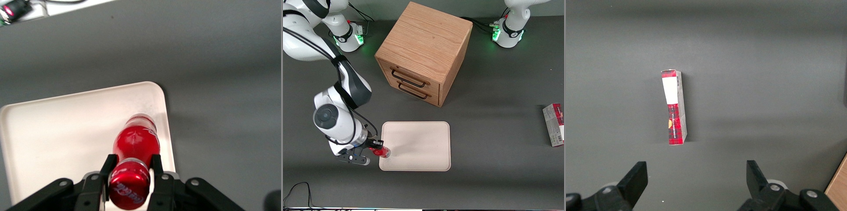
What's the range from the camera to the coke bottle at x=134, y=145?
0.148 meters
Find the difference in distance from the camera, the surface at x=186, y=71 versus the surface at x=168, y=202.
0.256 meters
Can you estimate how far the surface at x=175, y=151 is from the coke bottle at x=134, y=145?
0.215 meters
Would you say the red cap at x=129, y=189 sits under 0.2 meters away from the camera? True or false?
True
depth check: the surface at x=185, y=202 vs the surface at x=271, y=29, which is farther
The surface at x=271, y=29
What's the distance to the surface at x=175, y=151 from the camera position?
0.343 meters
